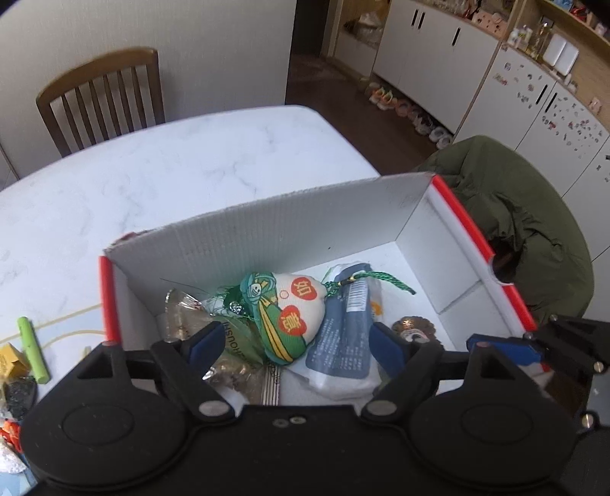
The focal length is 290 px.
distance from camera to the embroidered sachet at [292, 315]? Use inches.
8.3 inches.

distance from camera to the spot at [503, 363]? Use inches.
2.8 inches.

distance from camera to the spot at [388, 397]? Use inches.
2.5 inches.

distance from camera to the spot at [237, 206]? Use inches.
7.2 inches.

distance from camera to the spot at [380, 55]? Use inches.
73.2 inches.

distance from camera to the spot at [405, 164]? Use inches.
64.8 inches.

